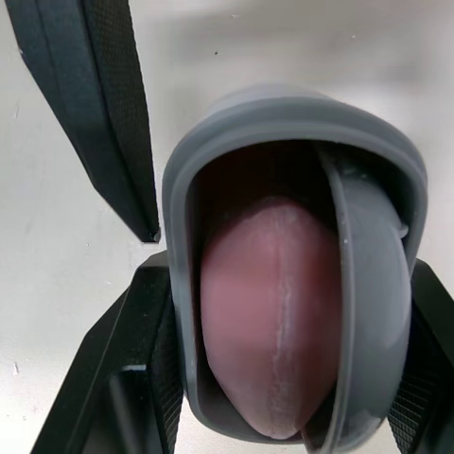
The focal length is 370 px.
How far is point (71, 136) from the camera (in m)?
0.065
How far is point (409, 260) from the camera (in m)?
0.066
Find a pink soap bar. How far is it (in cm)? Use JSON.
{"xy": [272, 323], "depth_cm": 5.5}
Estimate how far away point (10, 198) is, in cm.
13.9
